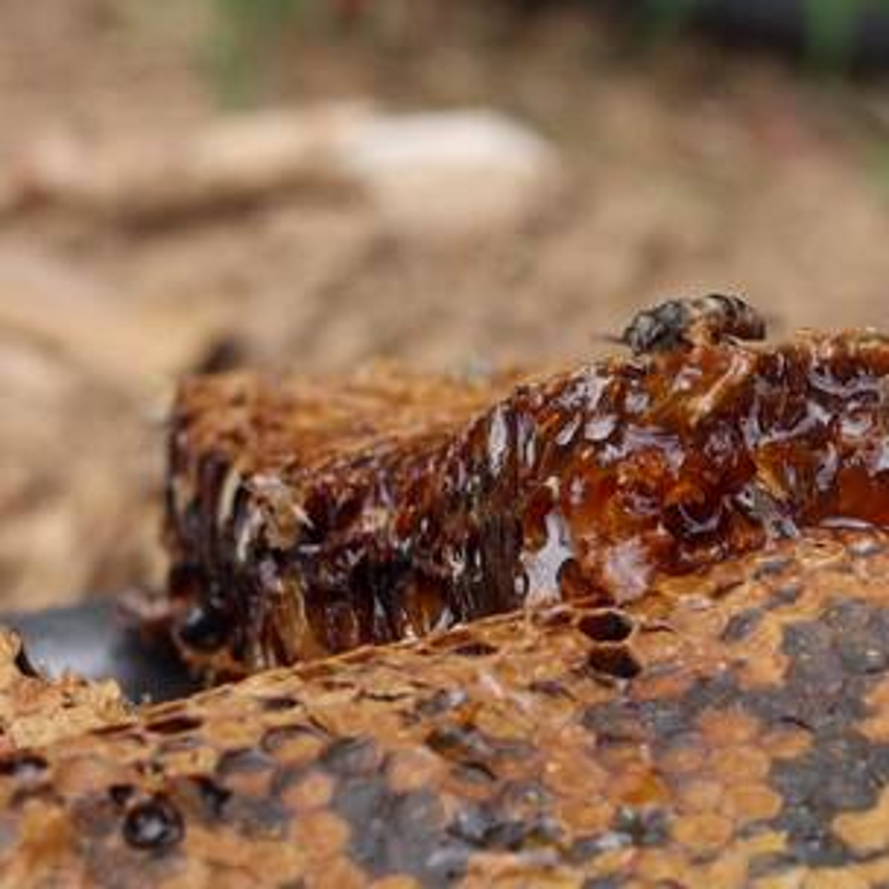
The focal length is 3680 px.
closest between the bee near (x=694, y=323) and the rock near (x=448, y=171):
the bee
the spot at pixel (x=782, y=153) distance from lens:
0.992 m
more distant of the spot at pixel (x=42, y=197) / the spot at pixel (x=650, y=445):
the spot at pixel (x=42, y=197)
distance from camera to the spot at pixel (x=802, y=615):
0.319 m
